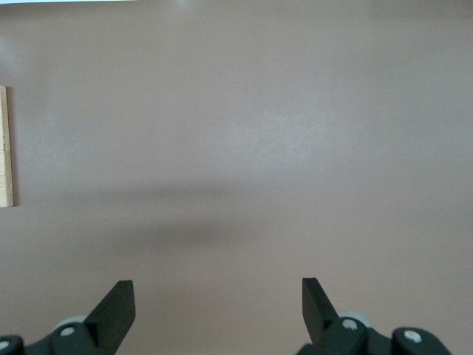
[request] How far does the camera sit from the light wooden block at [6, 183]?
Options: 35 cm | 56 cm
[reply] 56 cm
